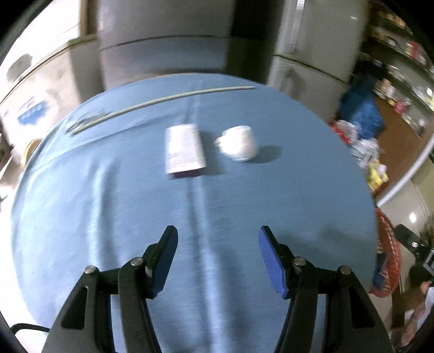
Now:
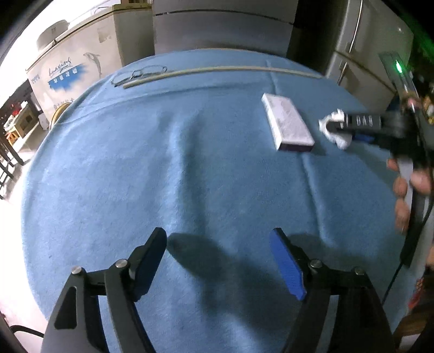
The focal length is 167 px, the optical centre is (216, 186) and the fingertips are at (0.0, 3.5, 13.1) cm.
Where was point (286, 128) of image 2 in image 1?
[177, 158]
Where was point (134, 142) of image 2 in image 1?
[73, 189]
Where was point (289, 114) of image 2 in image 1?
[186, 143]
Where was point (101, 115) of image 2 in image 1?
[54, 164]
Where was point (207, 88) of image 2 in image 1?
[129, 129]
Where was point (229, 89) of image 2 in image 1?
[146, 127]
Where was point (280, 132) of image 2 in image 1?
[169, 164]
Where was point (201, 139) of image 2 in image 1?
[114, 181]
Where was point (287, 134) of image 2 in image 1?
[176, 164]
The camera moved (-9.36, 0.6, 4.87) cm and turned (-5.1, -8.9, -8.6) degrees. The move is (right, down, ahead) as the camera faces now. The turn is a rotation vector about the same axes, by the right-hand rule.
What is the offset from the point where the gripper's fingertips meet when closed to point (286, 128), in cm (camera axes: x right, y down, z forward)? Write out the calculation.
Match in image 1: (177, 158)
Lens distortion: too large to triangulate
Depth by eye ≈ 17.9 cm
Right of the camera ≈ 8.4 cm
Down from the camera ≈ -6.9 cm
From the fingertips = (right, down, depth) - fingertips = (8.4, -6.9, 17.9) - (0.0, 3.5, 13.1) = (8.4, -10.4, 4.8) cm
Between the fingers? no
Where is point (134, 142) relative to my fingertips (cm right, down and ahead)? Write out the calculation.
Match in image 1: (73, 189)
Lens distortion: too large to triangulate
Depth by eye ≈ 17.7 cm
Right of the camera ≈ -9.8 cm
Down from the camera ≈ -5.2 cm
From the fingertips = (right, down, depth) - fingertips = (-9.8, -5.2, 17.7) - (0.0, 3.5, 13.1) = (-9.8, -8.7, 4.6) cm
Between the fingers? no
